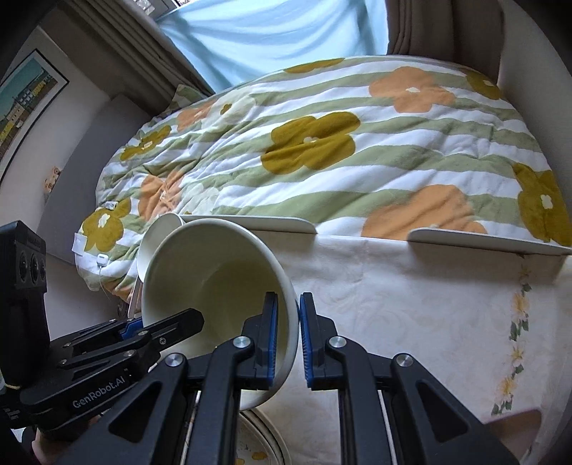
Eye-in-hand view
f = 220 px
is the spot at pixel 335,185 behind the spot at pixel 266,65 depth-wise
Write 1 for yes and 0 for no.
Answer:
0
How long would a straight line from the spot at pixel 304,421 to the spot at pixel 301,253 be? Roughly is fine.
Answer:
18cm
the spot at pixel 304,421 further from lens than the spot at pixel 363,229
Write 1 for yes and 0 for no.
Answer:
0
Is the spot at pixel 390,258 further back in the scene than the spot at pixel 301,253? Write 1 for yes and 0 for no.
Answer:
0
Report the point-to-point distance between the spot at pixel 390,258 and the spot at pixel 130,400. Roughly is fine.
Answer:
22cm
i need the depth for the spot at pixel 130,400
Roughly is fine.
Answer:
4cm
